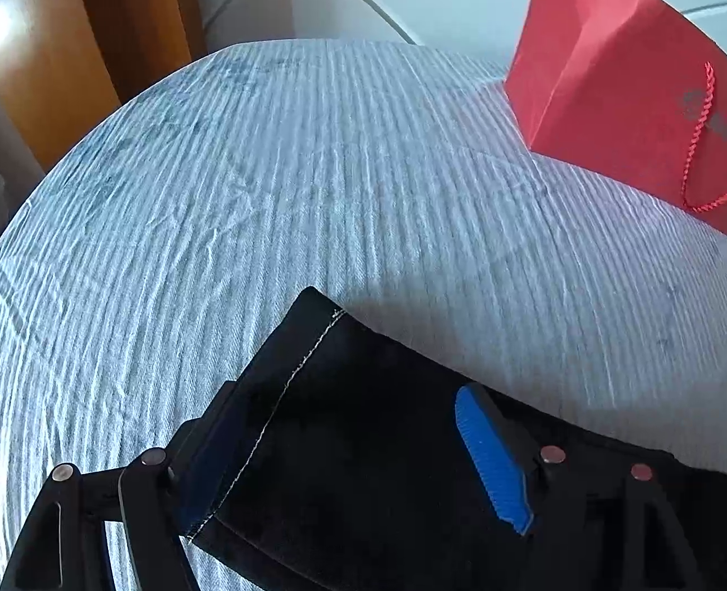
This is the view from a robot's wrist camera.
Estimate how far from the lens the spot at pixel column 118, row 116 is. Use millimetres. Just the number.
220
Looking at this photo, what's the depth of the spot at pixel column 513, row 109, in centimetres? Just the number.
23
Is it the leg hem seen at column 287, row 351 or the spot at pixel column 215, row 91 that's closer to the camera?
leg hem seen at column 287, row 351
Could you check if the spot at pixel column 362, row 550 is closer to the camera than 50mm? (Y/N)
N
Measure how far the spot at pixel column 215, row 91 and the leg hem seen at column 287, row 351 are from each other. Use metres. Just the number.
0.24
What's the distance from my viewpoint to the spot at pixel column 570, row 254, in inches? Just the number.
6
